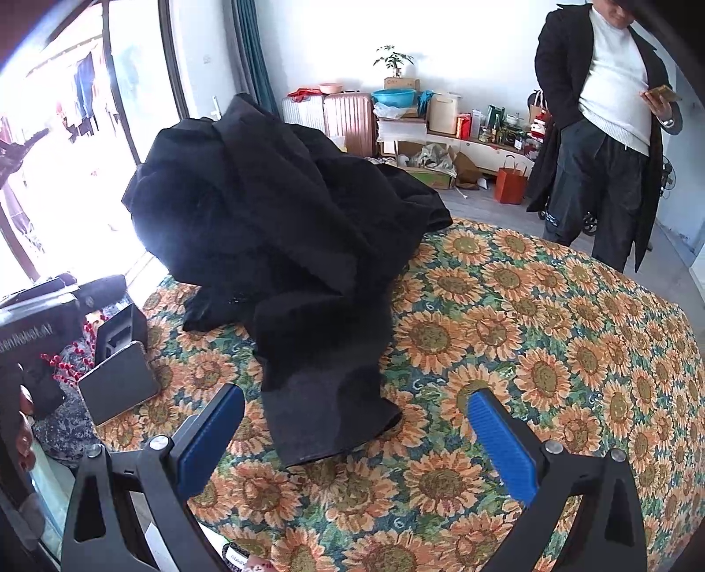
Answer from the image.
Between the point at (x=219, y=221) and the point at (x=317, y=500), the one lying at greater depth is the point at (x=219, y=221).
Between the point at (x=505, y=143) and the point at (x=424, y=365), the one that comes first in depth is the point at (x=424, y=365).
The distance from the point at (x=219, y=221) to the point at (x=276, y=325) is 124 mm.
